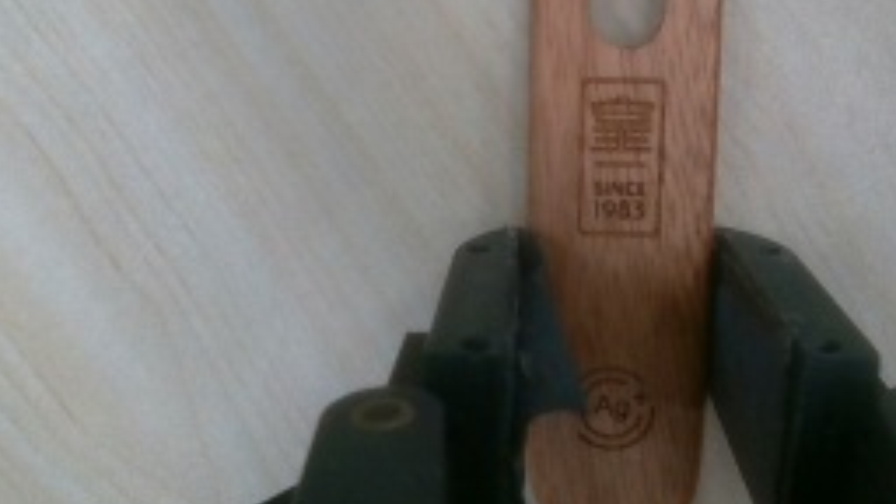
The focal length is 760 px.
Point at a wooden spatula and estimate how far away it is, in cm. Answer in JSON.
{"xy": [621, 169], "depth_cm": 9.4}
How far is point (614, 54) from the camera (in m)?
0.093
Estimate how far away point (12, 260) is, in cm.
12.4
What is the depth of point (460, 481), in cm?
7.5
